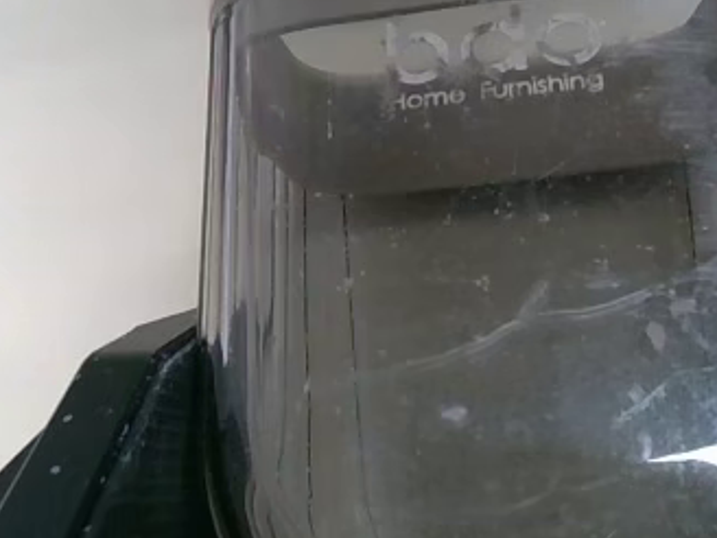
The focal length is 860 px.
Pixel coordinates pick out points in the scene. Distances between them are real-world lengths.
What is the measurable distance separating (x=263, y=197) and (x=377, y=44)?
20mm

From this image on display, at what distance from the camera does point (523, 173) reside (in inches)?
3.43

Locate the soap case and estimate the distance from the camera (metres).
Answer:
(541,324), 0.081 metres

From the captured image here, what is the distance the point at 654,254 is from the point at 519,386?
1.8cm

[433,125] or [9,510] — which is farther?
[433,125]

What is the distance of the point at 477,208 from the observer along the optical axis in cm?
8.7

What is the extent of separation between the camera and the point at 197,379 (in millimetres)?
88

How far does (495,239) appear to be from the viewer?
0.281 ft

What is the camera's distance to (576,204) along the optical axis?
3.34 inches

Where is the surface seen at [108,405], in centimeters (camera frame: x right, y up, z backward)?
(-2.1, -1.1, -7.4)

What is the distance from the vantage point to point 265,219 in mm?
89

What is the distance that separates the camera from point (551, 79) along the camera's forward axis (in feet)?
0.286

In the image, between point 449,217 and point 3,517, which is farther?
point 449,217

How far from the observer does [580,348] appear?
0.079m

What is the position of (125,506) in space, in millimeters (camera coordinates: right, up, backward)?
(-18, -18, -68)
